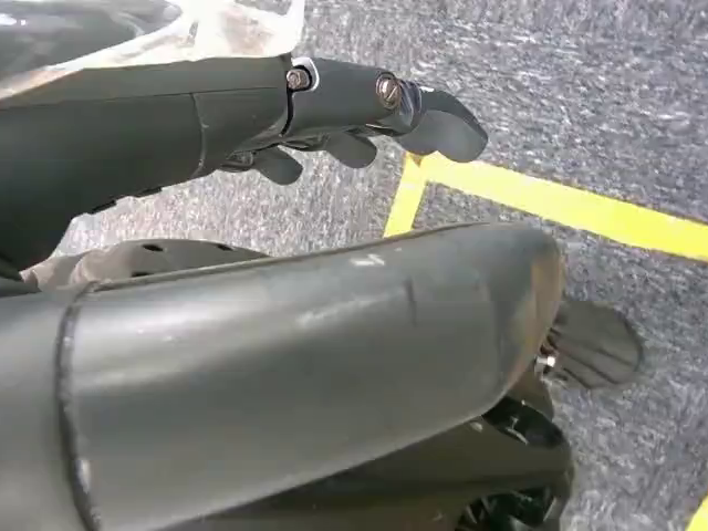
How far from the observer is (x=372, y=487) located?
0.553 feet

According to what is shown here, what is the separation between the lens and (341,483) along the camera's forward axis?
0.539ft

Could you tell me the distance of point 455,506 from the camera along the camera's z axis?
0.623 ft

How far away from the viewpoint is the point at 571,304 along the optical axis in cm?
61.5

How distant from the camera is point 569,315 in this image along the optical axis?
61.2cm

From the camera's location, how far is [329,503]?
6.28 inches

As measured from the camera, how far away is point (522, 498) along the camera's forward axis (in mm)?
227
